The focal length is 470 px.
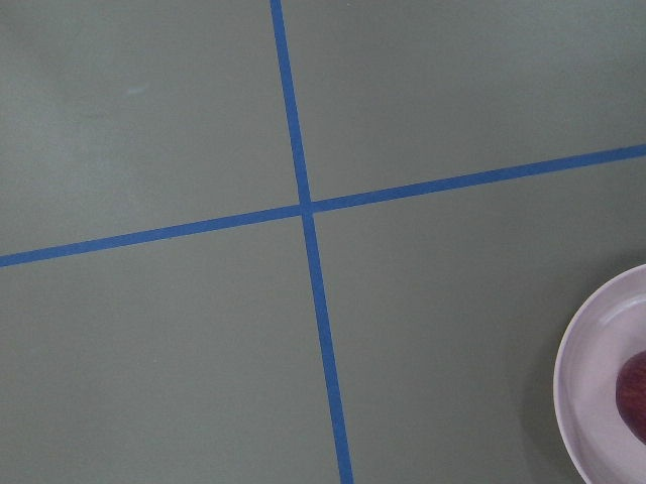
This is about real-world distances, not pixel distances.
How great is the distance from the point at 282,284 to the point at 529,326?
0.202 m

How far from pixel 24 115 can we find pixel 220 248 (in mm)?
236

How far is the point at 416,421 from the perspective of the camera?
1.206 ft

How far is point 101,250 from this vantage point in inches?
16.38

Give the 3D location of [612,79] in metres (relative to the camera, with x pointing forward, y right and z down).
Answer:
(0.398, 0.247, -0.141)

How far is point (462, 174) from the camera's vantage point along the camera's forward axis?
39.7 cm

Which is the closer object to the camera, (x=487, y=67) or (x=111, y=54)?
(x=487, y=67)

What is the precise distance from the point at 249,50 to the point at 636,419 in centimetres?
42.6

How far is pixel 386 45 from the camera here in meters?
0.423

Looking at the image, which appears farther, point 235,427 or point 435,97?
point 435,97

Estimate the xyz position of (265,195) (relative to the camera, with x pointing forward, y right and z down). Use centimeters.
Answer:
(41.0, -5.0, -4.3)

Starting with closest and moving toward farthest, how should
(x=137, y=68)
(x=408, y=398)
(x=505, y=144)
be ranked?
(x=408, y=398) < (x=505, y=144) < (x=137, y=68)

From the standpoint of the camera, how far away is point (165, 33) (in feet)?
1.462

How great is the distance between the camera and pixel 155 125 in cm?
43.0

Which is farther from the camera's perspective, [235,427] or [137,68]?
[137,68]

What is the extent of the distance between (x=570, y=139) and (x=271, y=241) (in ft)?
0.876

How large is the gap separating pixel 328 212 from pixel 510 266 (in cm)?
15.6

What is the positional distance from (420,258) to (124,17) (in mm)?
364

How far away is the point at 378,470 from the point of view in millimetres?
364

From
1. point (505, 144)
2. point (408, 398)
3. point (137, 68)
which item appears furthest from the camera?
point (137, 68)

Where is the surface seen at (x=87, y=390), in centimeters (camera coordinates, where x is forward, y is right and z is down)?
(39.6, -20.0, 12.4)

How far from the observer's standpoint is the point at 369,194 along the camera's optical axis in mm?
403

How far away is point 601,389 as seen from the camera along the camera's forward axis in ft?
1.157
